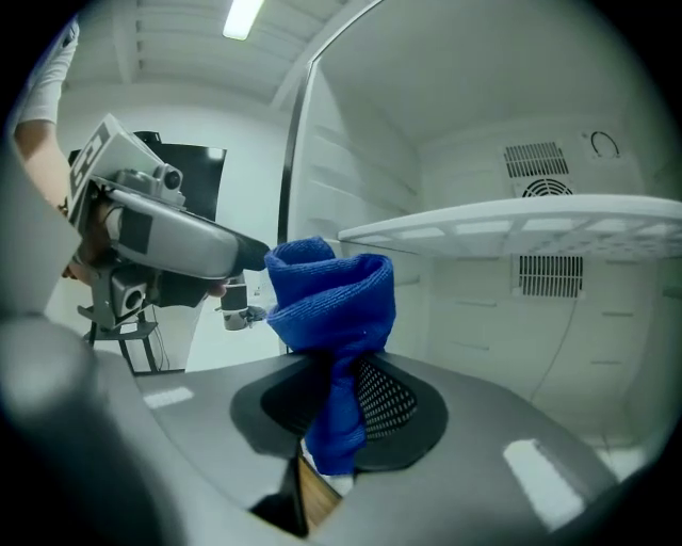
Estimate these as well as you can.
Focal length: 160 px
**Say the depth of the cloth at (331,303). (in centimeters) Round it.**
The cloth at (331,303) sits about 8 cm away.

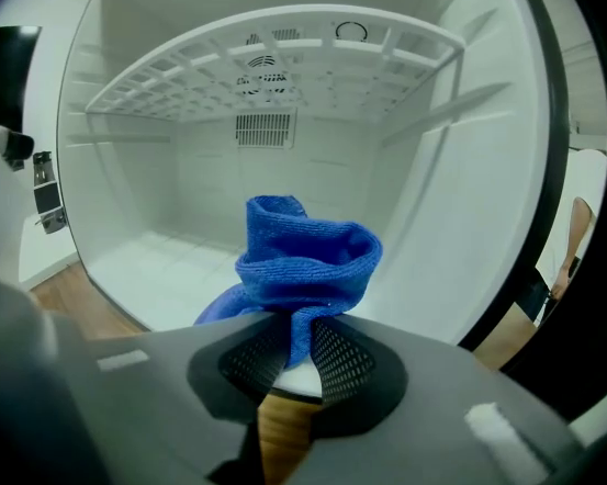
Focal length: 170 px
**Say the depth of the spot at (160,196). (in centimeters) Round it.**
The spot at (160,196) sits about 24 cm away.

